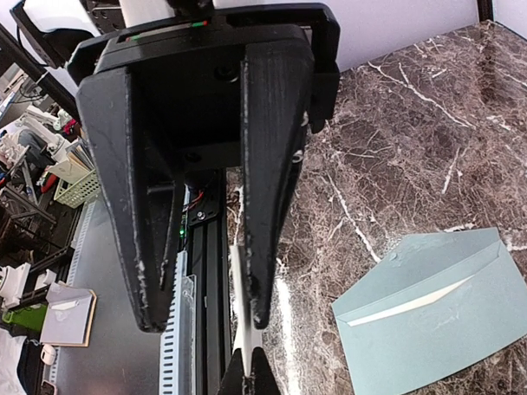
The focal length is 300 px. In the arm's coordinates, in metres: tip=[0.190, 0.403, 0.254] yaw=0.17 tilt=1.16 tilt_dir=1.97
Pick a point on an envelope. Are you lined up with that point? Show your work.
Envelope: at (445, 301)
Going straight down, the gripper lands at: (353, 383)
Gap right in the picture ≈ 0.113 m
Gap up in the picture ≈ 0.067 m
Picture right, in the arm's axes = (cos(yaw), sin(yaw)) = (cos(0.17), sin(0.17)) = (0.986, 0.169)
Picture up, in the arm's axes = (-sin(yaw), cos(yaw)) = (-0.169, 0.986)
Move = gap right × picture right + gap up × picture up = 0.113 × (0.986, 0.169) + 0.067 × (-0.169, 0.986) = (0.100, 0.085) m
Goal = tip + move = (0.190, 0.403) + (0.100, 0.085) = (0.290, 0.488) m
Length of the move = √(0.100² + 0.085²) = 0.131 m
Lined up (within 0.02 m)? 0.131 ≥ 0.02, so no
